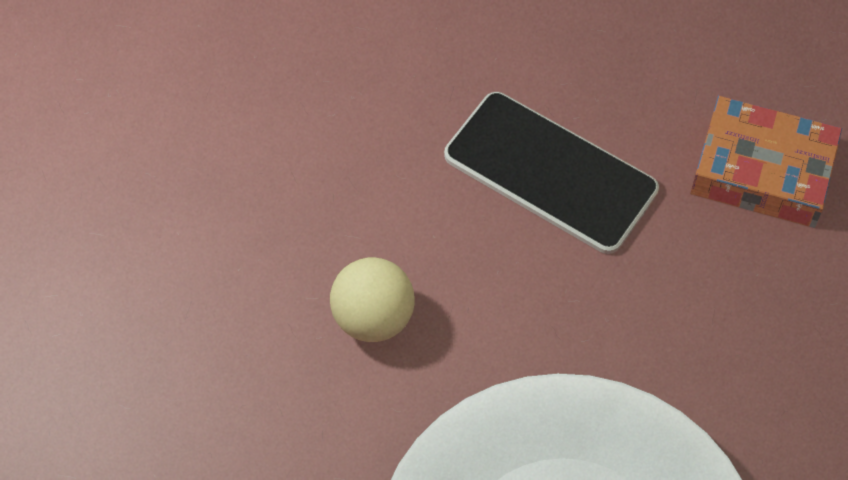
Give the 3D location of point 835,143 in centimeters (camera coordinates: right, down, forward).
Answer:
(29.1, -6.8, 114.0)

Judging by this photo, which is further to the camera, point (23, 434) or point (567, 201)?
point (567, 201)

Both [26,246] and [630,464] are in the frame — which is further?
[26,246]

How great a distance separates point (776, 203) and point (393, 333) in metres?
0.286

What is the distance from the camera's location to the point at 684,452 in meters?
1.042

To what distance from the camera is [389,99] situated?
119.4 centimetres

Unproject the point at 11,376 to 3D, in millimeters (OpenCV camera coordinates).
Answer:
(-278, 92, 1087)

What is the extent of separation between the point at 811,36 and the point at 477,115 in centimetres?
26.5

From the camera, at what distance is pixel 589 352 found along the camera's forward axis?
109.4cm

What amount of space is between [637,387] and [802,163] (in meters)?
0.202

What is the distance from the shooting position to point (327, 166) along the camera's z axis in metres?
1.166

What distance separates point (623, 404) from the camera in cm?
105.5

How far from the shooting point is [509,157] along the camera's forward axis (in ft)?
3.804

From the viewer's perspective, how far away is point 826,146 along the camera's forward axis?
3.737 ft

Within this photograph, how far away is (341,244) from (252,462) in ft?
0.562

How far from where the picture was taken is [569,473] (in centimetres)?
104.9
